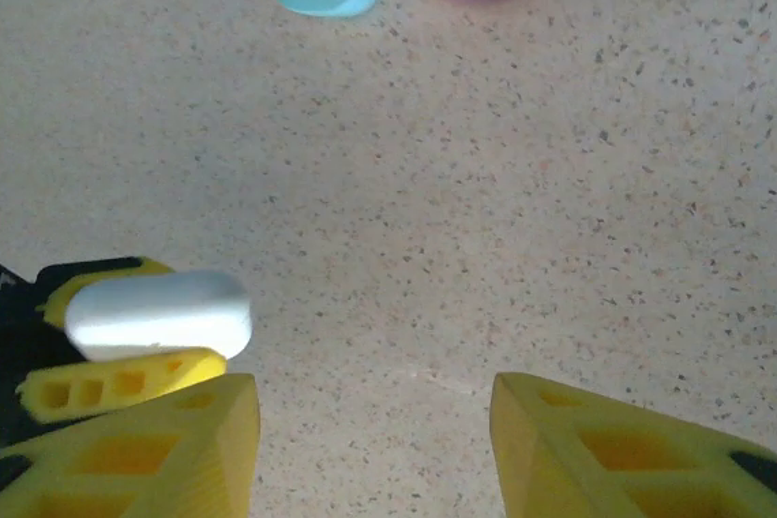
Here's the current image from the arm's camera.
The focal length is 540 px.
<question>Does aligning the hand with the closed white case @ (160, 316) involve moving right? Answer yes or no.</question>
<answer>no</answer>
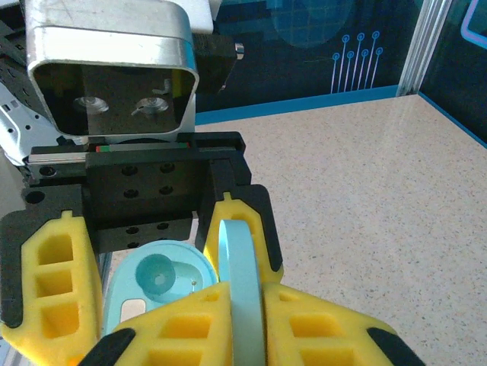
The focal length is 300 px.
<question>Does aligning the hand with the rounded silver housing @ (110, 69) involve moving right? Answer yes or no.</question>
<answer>no</answer>
